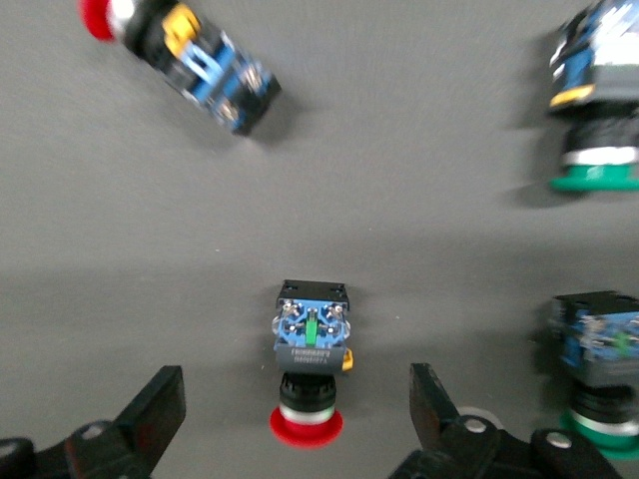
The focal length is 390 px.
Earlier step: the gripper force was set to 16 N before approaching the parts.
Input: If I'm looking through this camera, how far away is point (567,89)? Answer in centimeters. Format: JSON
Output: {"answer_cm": 17.6}
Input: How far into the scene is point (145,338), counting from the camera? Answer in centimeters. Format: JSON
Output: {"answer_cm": 21.4}
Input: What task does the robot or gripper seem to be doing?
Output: It seems to be getting ready to pick up push-button switches scattered on a grey surface.
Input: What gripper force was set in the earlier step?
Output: 16 N
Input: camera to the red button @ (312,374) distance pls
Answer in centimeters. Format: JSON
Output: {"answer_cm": 17.8}
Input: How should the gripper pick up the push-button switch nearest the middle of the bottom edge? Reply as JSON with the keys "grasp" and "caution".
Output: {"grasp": "close the fingers on opposite sides of the switch body", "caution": "use gentle force and avoid pressing on the exposed terminals"}
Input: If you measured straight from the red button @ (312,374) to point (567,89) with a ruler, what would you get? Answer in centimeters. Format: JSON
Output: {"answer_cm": 17.6}
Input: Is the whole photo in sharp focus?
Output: No, it looks somewhat soft, with the parts near the top edge noticeably blurry.
